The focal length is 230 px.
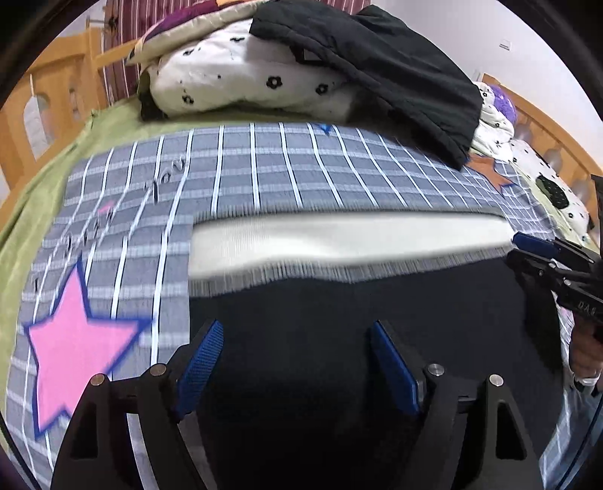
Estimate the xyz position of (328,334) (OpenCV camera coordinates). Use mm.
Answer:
(15, 35, 108)

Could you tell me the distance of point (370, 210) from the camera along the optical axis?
13.3 centimetres

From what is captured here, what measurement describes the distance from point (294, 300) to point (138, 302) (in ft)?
0.411

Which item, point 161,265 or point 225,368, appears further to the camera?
point 161,265

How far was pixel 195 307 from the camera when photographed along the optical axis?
0.376 feet

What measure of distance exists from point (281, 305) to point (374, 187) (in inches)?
8.32

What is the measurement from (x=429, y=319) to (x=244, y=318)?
0.103m

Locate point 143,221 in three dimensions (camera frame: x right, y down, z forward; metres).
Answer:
(-0.154, -0.040, 0.192)

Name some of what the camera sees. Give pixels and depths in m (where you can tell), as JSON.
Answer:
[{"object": "pink star", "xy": [72, 358]}, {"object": "white flowered quilt", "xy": [245, 83], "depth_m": 0.302}, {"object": "black jacket", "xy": [396, 72]}, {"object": "cream waistband", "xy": [339, 238], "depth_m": 0.127}, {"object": "grey checked blanket", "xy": [264, 177], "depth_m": 0.248}]

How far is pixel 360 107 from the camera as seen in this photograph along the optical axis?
14.43 inches

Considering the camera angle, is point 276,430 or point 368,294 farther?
point 368,294

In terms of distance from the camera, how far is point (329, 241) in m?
0.126

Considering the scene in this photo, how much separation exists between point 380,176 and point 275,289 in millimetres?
238

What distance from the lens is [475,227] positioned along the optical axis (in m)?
0.143

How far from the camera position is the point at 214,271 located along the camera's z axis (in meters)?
0.118

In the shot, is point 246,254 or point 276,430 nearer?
point 276,430

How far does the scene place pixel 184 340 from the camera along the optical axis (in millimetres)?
136

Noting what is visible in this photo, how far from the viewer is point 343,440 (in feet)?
0.270
